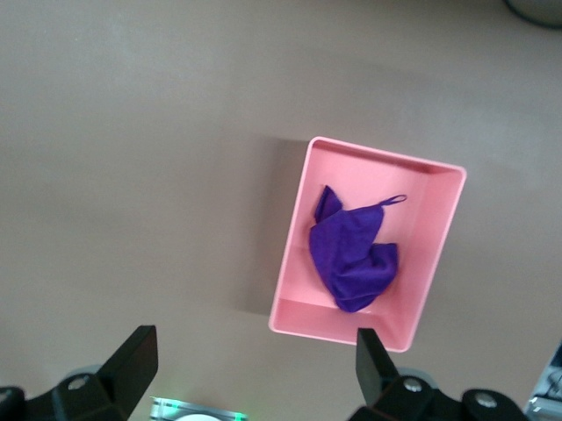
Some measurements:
Give me the range from the camera to the purple cloth at x=351, y=250. [cm] Just the number.
60.9
Which of the pink tray at x=430, y=264 and point x=346, y=372 is at the front, depth-wise?
pink tray at x=430, y=264
depth of point x=326, y=24
[cm] Just the number.
54.0
Estimate the camera's range to point x=332, y=338. [cm] Just the number.
56.4
